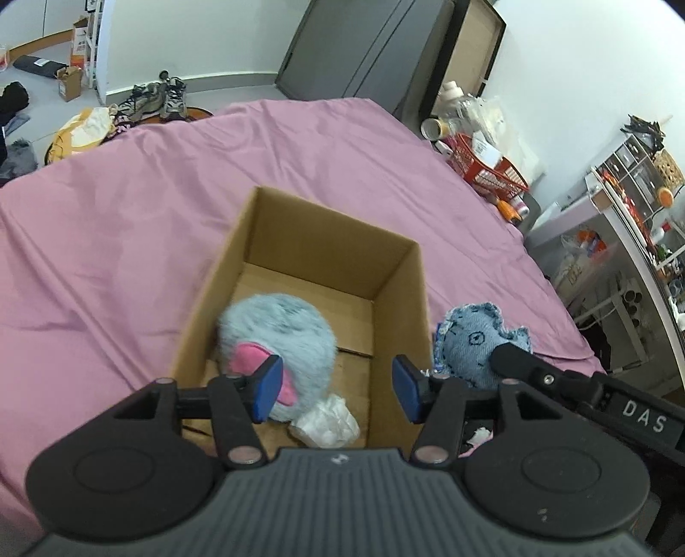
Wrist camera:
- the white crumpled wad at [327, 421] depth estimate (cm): 21.7
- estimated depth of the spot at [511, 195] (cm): 68.7
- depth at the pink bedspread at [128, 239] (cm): 26.9
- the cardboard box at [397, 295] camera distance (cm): 28.4
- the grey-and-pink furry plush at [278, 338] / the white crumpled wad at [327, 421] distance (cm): 7.3
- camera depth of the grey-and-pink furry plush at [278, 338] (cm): 20.3
